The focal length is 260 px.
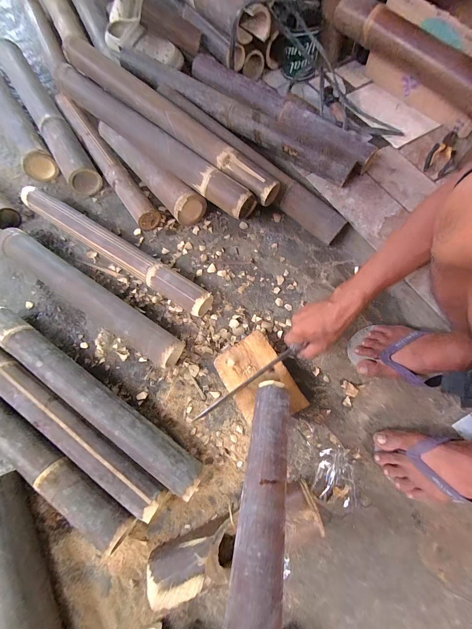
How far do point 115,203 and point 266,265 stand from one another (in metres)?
0.424

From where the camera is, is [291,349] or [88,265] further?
[88,265]

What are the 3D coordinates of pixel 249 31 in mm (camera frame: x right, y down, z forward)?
(35, -701, 628)

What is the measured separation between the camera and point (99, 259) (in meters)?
0.630

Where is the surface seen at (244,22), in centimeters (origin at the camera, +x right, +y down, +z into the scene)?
(2.2, -70.1, 60.9)

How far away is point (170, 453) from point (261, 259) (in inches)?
17.12

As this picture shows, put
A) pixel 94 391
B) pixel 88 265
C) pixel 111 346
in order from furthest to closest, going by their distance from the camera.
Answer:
pixel 88 265 → pixel 111 346 → pixel 94 391

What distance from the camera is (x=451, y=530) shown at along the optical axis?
0.425m

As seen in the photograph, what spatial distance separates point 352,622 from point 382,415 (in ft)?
1.065

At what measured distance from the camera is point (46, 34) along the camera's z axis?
2.788 ft

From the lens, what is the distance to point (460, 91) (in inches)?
20.26

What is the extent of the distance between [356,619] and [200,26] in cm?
132.9

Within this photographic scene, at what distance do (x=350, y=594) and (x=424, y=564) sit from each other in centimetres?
13.2

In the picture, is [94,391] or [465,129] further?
[465,129]

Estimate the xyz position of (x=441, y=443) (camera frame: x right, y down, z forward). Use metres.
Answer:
(0.344, 0.213, 0.423)

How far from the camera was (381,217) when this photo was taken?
57.6 cm

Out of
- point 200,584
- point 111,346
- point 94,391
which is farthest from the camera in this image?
point 111,346

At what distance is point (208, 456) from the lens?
1.620ft

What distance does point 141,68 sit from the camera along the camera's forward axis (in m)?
0.657

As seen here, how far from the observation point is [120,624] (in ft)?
1.427

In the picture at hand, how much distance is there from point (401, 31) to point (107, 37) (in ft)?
2.397

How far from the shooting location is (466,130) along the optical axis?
604mm

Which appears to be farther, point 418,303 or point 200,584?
point 418,303
